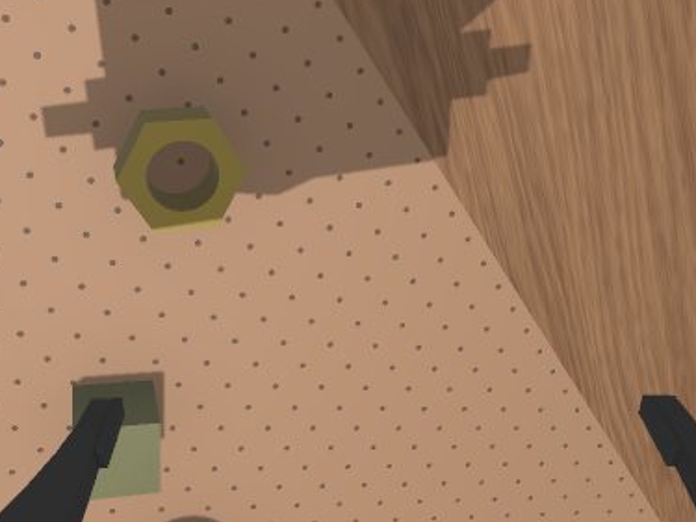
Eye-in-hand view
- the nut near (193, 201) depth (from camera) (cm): 27.9
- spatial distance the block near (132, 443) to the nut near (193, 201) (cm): 9.1
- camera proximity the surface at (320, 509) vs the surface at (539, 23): surface at (539, 23)
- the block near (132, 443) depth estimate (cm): 28.7
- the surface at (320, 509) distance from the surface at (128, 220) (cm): 16.6
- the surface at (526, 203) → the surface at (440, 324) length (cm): 6.3
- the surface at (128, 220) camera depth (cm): 28.7
